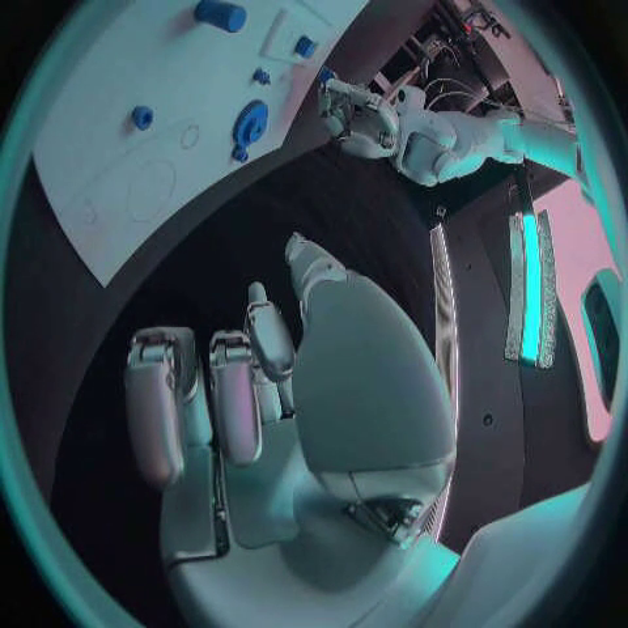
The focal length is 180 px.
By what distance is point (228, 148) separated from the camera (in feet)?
0.64

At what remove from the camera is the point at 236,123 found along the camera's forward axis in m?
0.17

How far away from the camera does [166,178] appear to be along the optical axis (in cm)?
13.4

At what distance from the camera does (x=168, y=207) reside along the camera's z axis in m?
0.17

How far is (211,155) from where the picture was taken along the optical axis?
0.17 m

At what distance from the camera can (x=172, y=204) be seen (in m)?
0.17
